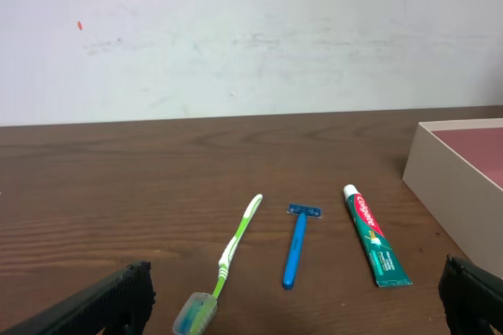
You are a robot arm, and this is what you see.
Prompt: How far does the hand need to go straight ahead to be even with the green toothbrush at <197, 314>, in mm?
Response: 95 millimetres

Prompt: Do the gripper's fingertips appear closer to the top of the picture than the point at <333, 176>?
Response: No

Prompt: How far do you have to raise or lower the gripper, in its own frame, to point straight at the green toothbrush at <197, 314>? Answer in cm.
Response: Down 14.1 centimetres

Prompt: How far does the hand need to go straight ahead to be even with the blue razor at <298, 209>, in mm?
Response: 235 millimetres

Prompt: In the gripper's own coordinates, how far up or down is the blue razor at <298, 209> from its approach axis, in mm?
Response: Down 134 millimetres

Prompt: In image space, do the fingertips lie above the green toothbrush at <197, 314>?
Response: Yes

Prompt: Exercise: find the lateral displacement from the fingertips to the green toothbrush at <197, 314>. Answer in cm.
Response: Left 7.6 centimetres

